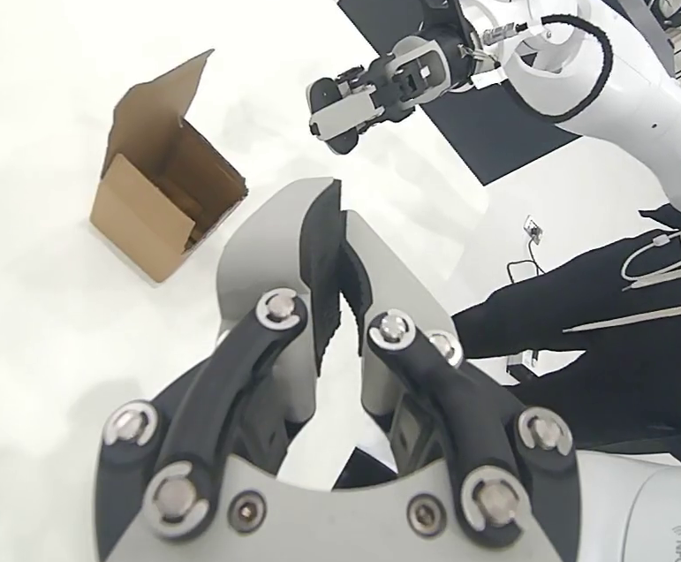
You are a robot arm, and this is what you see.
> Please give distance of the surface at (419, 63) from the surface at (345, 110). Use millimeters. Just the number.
73
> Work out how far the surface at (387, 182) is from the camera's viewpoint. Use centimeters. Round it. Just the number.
57
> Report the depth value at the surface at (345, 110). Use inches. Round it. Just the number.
12
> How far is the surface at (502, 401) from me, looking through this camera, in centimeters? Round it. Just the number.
8
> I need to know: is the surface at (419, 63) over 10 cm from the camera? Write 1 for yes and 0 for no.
1
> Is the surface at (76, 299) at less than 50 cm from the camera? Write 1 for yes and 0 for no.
1
